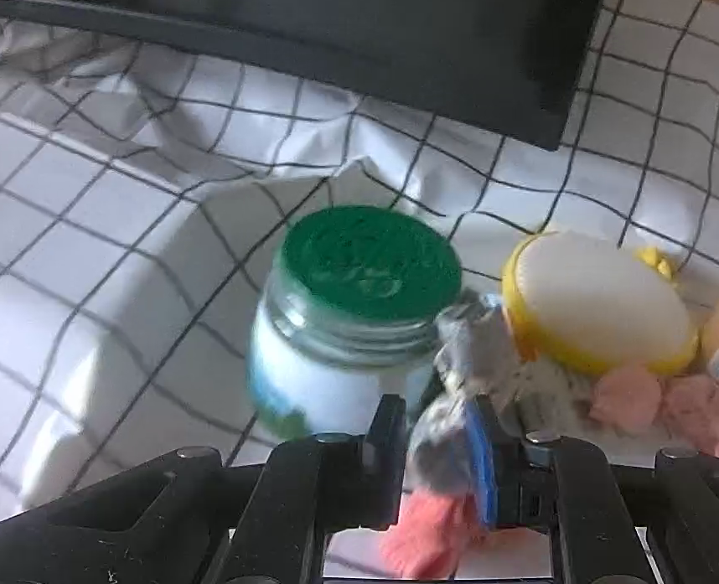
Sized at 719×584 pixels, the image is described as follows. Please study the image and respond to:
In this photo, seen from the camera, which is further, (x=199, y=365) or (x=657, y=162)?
(x=657, y=162)

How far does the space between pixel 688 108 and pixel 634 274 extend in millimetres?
135

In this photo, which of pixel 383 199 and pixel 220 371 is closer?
pixel 220 371

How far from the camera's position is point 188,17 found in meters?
0.329

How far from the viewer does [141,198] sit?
11.28 inches

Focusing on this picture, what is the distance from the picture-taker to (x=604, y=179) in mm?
369

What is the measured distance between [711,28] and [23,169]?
0.410m

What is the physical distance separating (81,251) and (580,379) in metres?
0.232

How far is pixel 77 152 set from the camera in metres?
0.303

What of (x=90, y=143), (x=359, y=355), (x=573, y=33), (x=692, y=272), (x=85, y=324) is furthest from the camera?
(x=692, y=272)

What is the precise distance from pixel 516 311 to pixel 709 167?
18.3 centimetres

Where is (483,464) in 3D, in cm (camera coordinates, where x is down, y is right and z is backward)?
(3.1, 2.1, -10.7)

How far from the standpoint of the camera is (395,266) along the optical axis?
8.61 inches

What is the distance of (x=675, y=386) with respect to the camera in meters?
0.258

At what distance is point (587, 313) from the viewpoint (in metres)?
0.293

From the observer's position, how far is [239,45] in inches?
12.90

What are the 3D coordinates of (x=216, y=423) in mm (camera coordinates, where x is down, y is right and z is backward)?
(54, -60, -255)

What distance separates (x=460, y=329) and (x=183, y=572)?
4.89 inches

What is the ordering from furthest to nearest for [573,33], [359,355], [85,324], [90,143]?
[90,143] → [573,33] → [85,324] → [359,355]

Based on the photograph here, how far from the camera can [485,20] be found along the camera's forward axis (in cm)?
27.9

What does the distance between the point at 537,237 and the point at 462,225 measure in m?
0.045

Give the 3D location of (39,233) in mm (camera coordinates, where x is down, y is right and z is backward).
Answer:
(-25, -150, -268)

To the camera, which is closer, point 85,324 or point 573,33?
point 85,324
